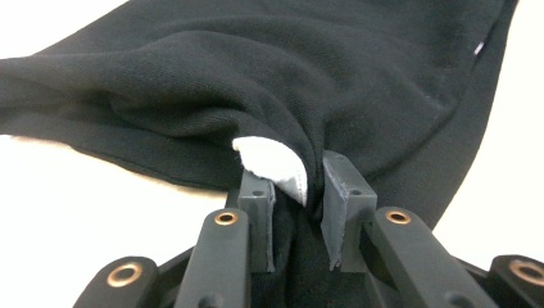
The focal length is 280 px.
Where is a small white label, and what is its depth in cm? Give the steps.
Pixel: (272, 167)
Edges: (235, 138), (307, 183)
Span in pixels = √((307 − 235)² + (183 − 138)²) = 85 px
True span ≈ 3.0 cm
Distance = focal length × true span ÷ span in pixels = 280 × 3.0 ÷ 85 = 9.9 cm
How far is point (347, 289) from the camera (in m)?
0.09
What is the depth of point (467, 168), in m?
0.13
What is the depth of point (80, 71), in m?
0.11
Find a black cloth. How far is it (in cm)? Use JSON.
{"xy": [270, 82], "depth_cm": 14.1}
